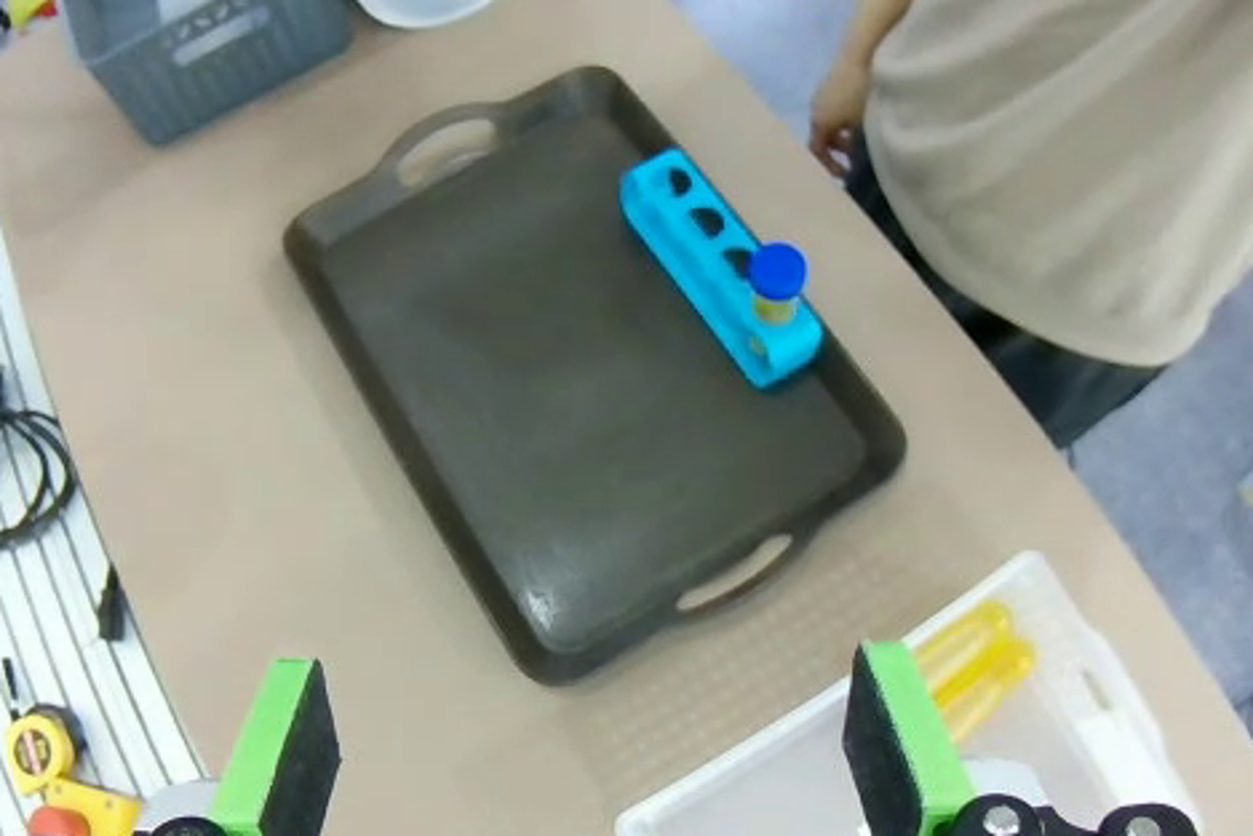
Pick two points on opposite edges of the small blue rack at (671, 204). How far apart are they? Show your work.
True size ~ 17.6 cm
Edge pixels: (643, 164), (799, 370)
Apparent size = sqrt((799 - 643)**2 + (370 - 164)**2) = 258 px
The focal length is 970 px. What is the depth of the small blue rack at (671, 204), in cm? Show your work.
Distance from the camera = focal length * true size / apparent size = 970 * 17.6 / 258 = 66.2 cm
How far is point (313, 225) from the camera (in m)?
0.695
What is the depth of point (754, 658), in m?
0.581
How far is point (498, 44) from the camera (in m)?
0.775
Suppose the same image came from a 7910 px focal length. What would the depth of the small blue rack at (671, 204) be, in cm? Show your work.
Distance from the camera = focal length * true size / apparent size = 7910 * 17.6 / 258 = 539.6 cm
